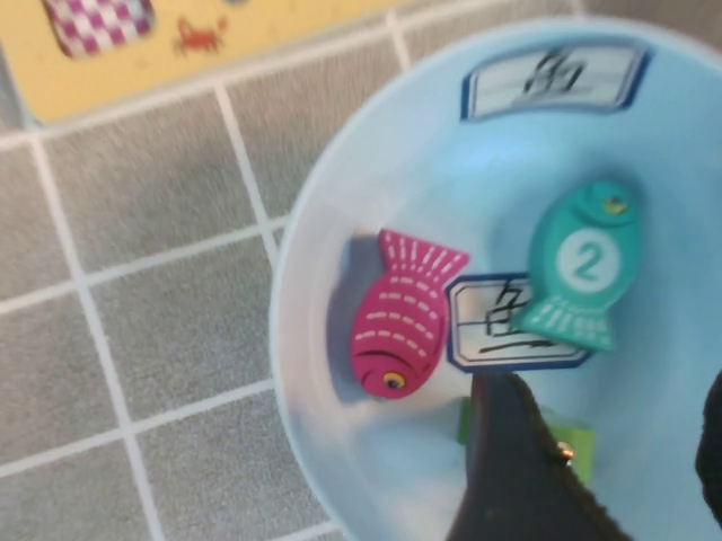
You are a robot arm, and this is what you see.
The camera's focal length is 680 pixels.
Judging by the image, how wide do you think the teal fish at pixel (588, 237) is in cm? 2.5 centimetres
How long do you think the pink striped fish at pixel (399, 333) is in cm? 3.8 centimetres
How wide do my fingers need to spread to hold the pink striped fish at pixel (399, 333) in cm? 2.1 centimetres
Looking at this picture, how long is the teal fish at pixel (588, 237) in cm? 4.0 centimetres
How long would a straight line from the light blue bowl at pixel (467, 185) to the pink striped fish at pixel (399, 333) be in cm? 4.4 centimetres
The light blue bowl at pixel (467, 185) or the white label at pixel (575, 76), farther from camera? the light blue bowl
